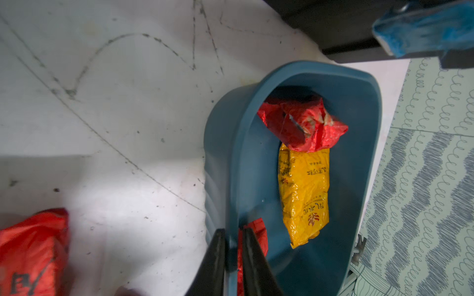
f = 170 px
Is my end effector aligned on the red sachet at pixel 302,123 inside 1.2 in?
no
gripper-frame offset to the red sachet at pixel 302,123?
right 2.0 in, up 1.8 in, forward 2.1 in
